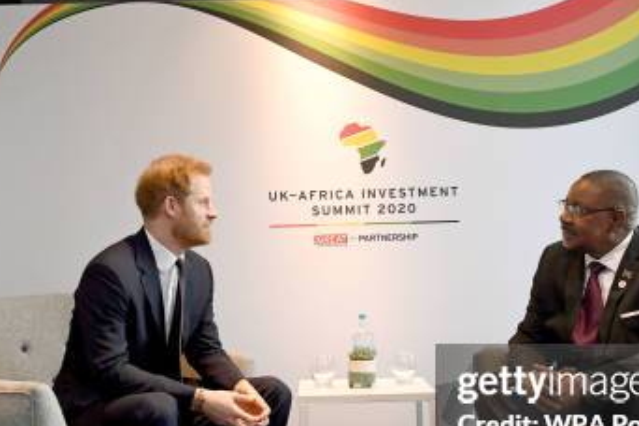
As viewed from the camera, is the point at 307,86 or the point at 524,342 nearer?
the point at 524,342

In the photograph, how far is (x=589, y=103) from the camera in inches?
180

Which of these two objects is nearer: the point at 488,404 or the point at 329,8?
the point at 488,404

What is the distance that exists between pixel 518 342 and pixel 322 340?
1.25 metres

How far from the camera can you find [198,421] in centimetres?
331

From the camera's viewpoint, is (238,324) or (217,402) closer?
(217,402)

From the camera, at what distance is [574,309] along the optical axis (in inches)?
132

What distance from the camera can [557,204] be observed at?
4.54m

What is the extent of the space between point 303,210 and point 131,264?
1429 millimetres

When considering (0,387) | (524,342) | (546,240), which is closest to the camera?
(0,387)

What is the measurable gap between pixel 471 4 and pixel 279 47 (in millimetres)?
847

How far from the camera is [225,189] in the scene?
15.0ft

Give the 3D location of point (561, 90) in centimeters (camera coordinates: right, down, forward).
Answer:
(104, -52, 458)

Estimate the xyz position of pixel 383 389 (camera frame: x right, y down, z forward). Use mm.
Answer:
(232, 635, 3800)

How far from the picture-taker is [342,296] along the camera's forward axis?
4541 millimetres

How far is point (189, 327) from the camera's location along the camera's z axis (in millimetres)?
3410

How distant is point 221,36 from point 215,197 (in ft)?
2.26

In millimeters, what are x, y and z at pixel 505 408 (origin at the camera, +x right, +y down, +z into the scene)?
(569, 597, 3221)

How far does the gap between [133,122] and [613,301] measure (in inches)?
89.1

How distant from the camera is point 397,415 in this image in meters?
4.54

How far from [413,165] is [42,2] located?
1880 mm

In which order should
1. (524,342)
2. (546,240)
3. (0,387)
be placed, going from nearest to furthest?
(0,387) → (524,342) → (546,240)

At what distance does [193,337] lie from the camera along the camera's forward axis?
3465mm
